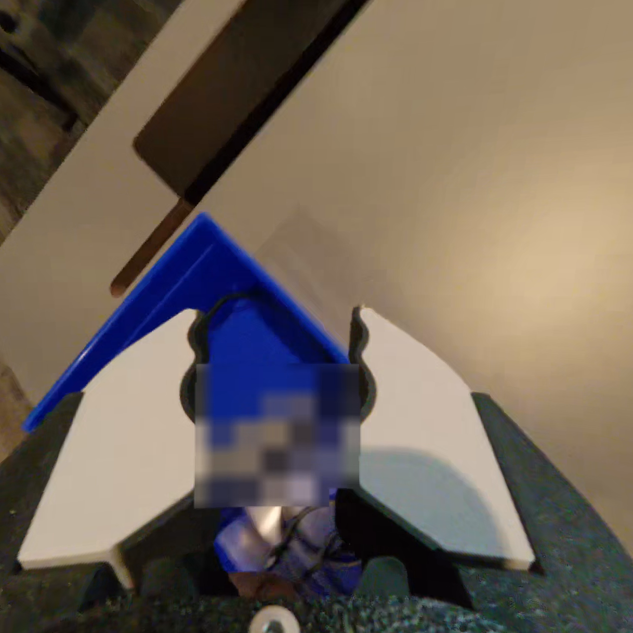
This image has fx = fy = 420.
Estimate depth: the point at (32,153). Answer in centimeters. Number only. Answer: 164
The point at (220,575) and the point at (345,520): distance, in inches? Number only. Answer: 11
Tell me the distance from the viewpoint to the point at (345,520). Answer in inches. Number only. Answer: 3
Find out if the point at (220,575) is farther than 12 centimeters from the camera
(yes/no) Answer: Yes
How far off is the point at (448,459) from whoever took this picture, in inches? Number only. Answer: 3
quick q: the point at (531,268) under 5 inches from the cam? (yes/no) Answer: No
